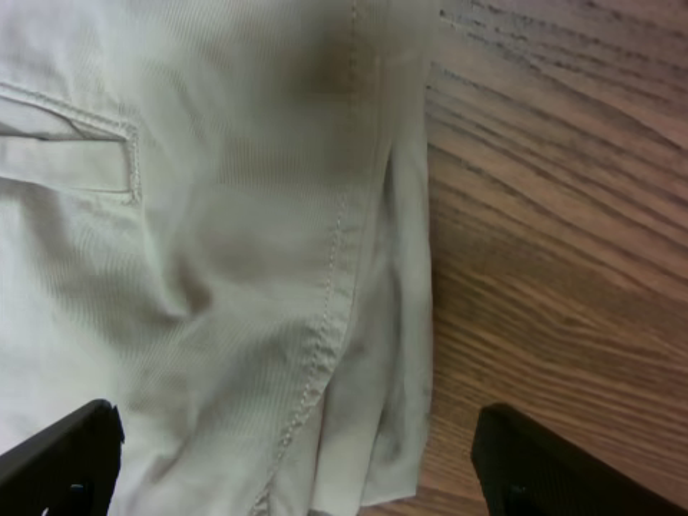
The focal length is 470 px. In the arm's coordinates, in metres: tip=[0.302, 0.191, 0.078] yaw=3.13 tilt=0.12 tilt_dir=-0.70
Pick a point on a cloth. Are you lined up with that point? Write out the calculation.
Cloth: at (136, 199)
Going straight down, the gripper lands at: (317, 281)
Offset right in the image ≈ -0.064 m
Offset up in the image ≈ 0.027 m
Image right, in the arm's axes = (cos(yaw), sin(yaw)) = (cos(3.13), sin(3.13)) = (-1.000, 0.012)
Image up, in the arm's axes = (-sin(yaw), cos(yaw)) = (-0.012, -1.000)
Move = offset right × image right + offset up × image up = -0.064 × (-1.000, 0.012) + 0.027 × (-0.012, -1.000) = (0.064, -0.028) m
Target = tip + move = (0.302, 0.191) + (0.064, -0.028) = (0.366, 0.163) m
Distance to move = √(0.064² + (-0.028)²) = 0.070 m
Lined up (within 0.02 m)? 0.070 ≥ 0.02, so no
